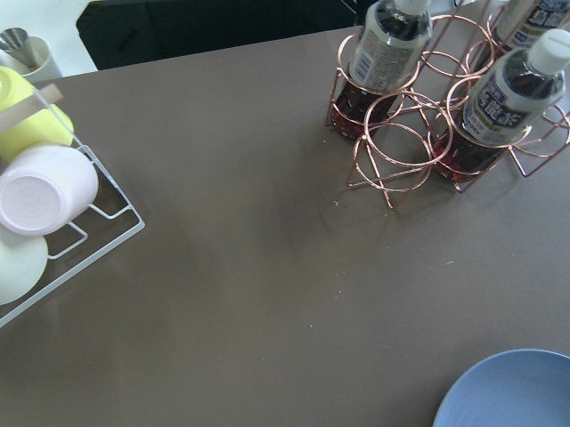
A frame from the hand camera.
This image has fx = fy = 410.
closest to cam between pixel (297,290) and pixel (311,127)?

Pixel (297,290), by the look of it.

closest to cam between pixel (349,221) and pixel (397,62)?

Pixel (397,62), by the look of it.

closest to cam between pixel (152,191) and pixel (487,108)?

Pixel (487,108), by the look of it.

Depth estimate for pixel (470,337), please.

It's 44.6 cm away.

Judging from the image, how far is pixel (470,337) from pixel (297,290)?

Just about 19.3 cm.

